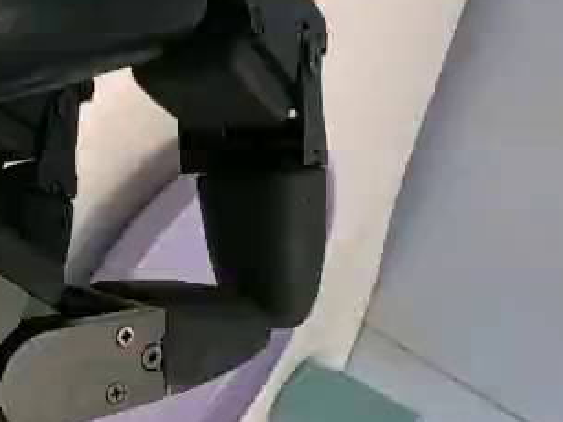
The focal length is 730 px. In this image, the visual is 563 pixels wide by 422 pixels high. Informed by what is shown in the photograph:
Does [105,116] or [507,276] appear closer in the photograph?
[105,116]

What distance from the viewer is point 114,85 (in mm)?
241

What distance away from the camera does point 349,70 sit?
1.326 ft

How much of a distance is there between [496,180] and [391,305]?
0.461ft

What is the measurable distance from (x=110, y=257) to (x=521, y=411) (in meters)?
0.428

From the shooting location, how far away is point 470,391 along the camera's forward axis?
1.950ft

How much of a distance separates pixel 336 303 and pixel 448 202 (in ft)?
0.377

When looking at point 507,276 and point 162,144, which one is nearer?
point 162,144

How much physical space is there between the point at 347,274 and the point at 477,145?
0.134 meters

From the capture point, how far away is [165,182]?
29.1 cm

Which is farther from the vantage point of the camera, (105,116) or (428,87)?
(428,87)

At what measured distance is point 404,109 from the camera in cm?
51.0

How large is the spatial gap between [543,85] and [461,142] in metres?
0.070

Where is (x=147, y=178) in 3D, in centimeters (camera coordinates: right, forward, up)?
(-5.2, 27.8, 1.3)

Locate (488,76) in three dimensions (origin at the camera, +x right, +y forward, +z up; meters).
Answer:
(0.145, 0.525, 0.096)

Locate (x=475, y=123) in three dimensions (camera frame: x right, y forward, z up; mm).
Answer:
(140, 538, 63)

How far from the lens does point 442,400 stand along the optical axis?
61.0 cm

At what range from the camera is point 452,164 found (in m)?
0.555

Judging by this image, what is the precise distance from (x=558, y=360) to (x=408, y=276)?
12.6 cm

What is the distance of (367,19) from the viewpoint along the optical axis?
39.4 cm

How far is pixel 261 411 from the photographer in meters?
0.512
